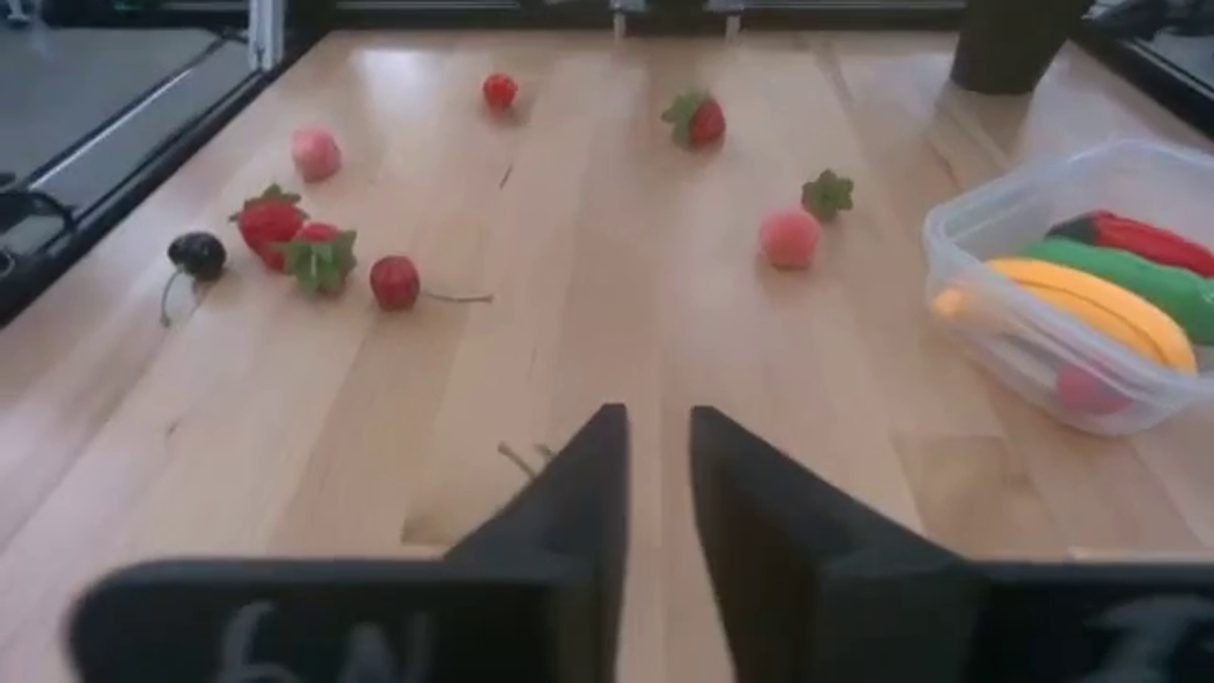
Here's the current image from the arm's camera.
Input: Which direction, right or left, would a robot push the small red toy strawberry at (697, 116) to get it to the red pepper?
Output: Right.
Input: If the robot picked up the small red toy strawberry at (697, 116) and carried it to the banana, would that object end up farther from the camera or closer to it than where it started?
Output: Closer.
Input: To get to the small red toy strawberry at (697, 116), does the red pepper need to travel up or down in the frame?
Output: Up.
